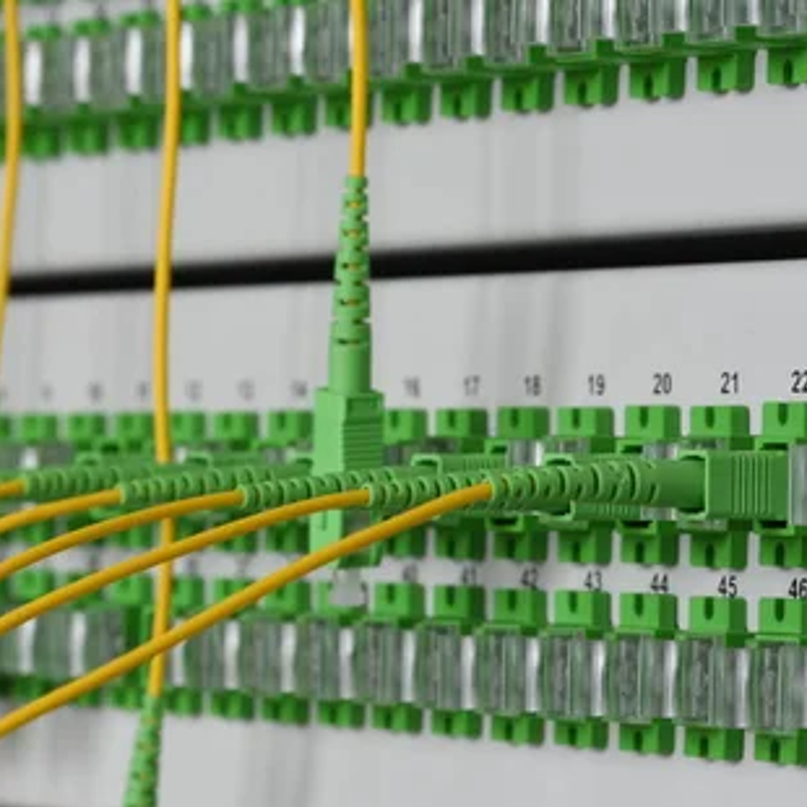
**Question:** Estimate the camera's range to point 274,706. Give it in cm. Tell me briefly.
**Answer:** Close to 59.3 cm.

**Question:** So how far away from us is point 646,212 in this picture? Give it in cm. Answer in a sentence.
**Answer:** That's 54.9 cm.

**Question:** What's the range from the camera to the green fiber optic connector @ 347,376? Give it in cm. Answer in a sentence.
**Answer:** I'd estimate 53.3 cm.

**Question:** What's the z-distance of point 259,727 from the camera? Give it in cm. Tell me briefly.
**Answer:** About 59.5 cm from the camera.

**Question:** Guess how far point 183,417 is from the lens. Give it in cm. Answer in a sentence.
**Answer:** It's about 60.2 cm away.

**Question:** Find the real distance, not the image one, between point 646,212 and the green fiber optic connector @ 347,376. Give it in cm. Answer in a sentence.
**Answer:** They're about 5.4 cm apart.

